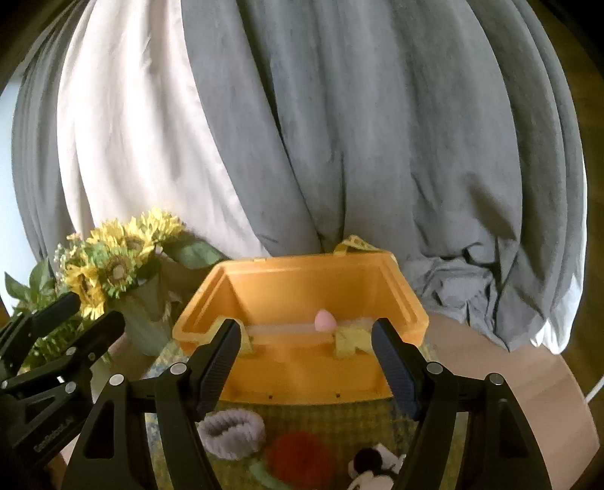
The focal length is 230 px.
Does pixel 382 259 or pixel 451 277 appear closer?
pixel 382 259

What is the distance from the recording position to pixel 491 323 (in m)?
0.334

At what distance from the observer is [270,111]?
0.287 meters

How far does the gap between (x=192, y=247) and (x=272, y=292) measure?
17.4cm

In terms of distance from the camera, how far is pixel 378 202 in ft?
1.125

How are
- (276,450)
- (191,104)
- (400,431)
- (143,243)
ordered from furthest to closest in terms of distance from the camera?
(191,104) → (143,243) → (400,431) → (276,450)

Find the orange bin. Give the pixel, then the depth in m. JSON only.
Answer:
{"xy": [302, 373], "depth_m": 0.251}

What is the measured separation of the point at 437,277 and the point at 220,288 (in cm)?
40.4

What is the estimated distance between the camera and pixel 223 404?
0.276 m

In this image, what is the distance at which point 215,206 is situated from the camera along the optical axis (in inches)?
16.92

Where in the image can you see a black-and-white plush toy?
(372,469)

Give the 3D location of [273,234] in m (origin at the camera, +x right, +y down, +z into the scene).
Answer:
(-0.057, -0.045, 0.411)

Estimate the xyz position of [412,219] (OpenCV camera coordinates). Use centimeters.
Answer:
(18.8, -7.0, 37.6)

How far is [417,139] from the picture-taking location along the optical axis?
0.329 m

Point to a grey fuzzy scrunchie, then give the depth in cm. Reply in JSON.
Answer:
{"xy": [231, 428], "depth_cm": 20.3}

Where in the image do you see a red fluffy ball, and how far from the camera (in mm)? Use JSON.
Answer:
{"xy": [297, 453], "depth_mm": 168}

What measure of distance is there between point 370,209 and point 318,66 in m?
0.246

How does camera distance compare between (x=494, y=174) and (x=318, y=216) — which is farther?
(x=318, y=216)

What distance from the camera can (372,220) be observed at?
1.189 feet

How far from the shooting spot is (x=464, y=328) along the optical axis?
36.7 cm

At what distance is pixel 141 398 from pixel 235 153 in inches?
14.04

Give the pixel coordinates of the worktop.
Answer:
[528, 380]
